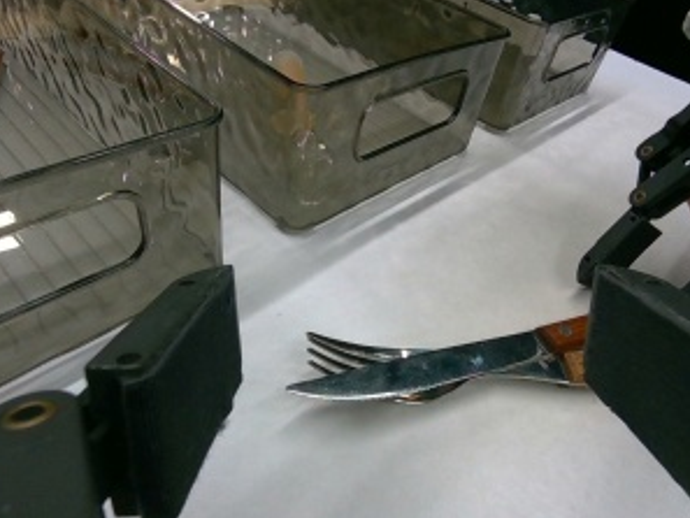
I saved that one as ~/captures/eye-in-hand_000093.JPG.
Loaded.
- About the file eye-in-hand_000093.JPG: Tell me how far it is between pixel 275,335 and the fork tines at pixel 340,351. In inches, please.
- 1.1 inches
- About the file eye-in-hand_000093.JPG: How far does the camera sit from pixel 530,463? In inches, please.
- 6.9 inches
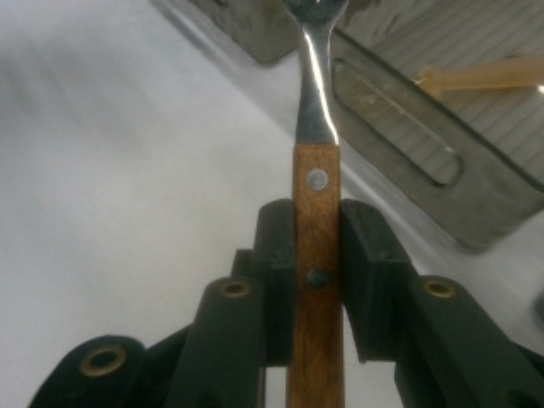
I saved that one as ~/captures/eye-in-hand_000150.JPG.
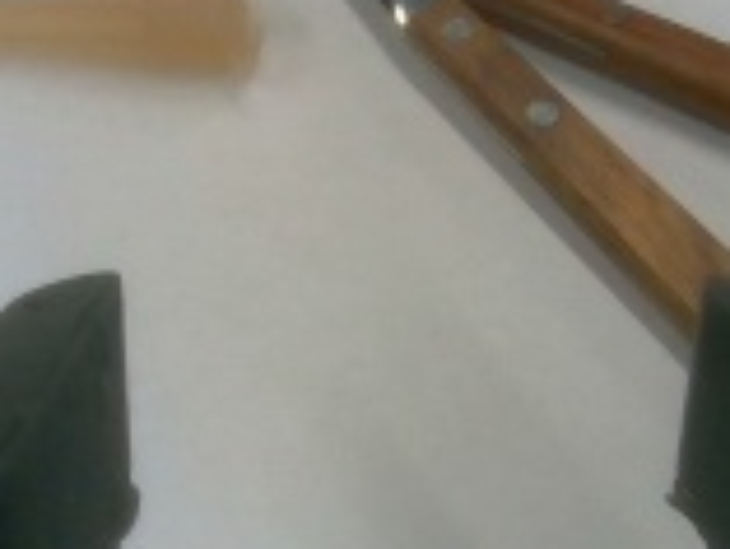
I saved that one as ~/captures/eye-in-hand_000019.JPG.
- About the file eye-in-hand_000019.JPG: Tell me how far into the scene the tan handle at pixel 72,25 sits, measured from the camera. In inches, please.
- 8.8 inches
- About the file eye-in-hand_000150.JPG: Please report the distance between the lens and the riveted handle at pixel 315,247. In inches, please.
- 3.4 inches
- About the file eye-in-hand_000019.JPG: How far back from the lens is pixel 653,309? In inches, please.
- 7.3 inches
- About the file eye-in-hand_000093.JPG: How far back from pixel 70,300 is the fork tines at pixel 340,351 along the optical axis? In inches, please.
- 1.2 inches
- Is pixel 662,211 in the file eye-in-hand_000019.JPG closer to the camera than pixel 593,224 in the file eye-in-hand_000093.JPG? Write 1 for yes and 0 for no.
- 1
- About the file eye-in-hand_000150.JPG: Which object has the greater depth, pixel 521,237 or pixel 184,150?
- pixel 184,150
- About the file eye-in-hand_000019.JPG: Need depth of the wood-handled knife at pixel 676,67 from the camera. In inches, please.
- 7.8 inches
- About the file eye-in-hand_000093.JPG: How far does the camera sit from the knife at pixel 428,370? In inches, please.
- 7.4 inches
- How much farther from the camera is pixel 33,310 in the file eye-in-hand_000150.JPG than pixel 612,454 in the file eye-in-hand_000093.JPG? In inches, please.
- 1.1 inches
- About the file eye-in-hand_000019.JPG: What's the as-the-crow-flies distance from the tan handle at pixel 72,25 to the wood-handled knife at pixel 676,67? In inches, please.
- 5.1 inches
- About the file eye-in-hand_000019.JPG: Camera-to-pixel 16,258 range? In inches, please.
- 8.1 inches
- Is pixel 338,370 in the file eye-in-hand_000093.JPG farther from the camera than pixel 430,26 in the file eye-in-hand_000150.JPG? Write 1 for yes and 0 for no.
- 0
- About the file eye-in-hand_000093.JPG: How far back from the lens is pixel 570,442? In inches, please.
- 7.2 inches
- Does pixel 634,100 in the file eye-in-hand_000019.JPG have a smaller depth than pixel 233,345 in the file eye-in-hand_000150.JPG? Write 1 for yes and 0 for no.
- 0
